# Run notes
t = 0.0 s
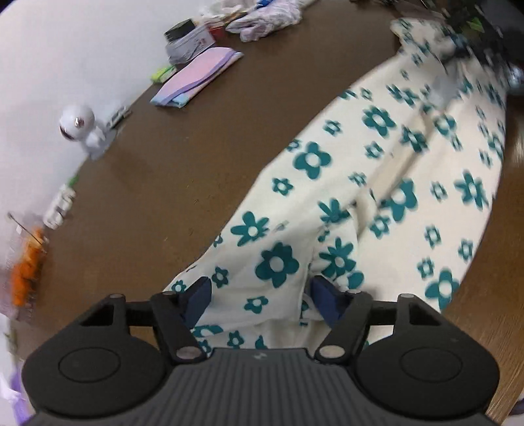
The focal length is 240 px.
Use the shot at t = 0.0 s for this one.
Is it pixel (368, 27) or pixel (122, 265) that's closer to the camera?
pixel (122, 265)
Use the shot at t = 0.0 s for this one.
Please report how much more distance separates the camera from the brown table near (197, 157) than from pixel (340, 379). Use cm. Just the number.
23.6
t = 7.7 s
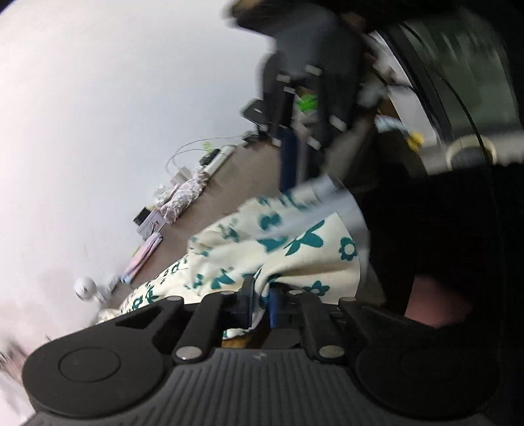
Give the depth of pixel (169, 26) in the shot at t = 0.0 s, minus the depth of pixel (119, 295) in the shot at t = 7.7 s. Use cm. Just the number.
-16.0
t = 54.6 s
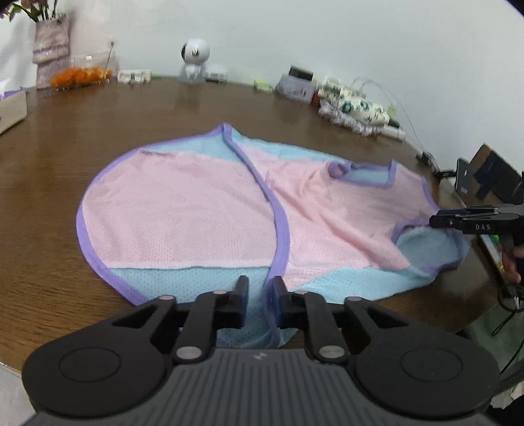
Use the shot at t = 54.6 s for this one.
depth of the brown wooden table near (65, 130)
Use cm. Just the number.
28.6
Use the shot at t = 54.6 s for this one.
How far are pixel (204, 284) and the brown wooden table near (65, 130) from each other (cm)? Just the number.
35.8
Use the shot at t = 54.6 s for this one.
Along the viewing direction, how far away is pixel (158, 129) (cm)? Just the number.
33.8
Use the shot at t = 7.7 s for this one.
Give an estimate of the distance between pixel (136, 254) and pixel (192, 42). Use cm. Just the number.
97.3
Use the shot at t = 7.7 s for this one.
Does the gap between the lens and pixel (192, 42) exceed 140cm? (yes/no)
no
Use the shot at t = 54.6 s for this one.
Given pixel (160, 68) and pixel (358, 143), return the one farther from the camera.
pixel (160, 68)
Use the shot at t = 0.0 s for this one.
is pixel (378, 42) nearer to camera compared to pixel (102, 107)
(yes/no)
yes
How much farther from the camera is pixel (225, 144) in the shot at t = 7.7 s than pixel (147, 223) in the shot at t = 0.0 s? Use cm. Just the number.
72.7
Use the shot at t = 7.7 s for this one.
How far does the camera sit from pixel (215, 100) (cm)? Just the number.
97.9
